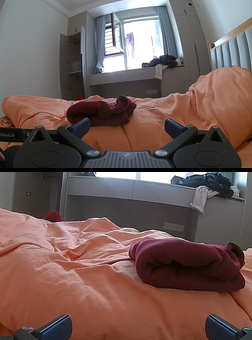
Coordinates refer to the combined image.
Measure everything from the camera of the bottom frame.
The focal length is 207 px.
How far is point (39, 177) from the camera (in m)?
2.144
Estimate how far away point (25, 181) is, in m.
1.915
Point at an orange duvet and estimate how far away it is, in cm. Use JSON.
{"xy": [53, 275], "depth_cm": 31.3}
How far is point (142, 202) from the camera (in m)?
2.446
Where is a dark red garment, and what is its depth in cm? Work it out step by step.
Position in the image: (187, 266)
Edge pixels: (185, 290), (189, 241)
Apparent size = √((189 − 185)² + (290 − 241)²) = 49 px
Real size ≈ 7.9 cm
Distance from the camera = focal length × real size / apparent size = 207 × 7.9 / 49 = 33.4 cm
